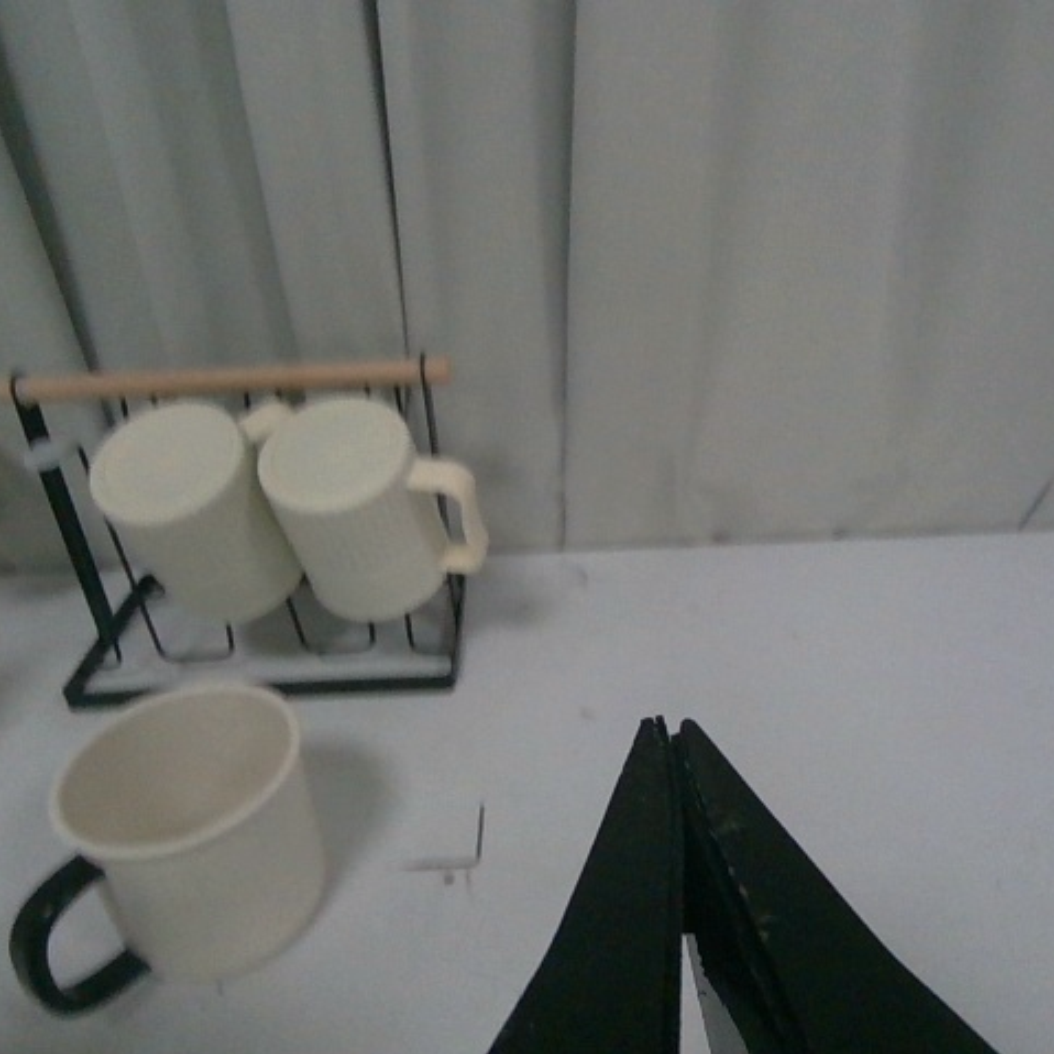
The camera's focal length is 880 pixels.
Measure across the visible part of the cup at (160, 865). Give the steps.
Actual size ≈ 10.9 cm
Opposite edges: (124, 713), (188, 981)
Size in pixels = √((188 − 124)² + (981 − 713)²) = 276 px
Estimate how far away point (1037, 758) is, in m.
0.45
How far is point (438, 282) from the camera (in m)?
0.50
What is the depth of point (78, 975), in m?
0.36
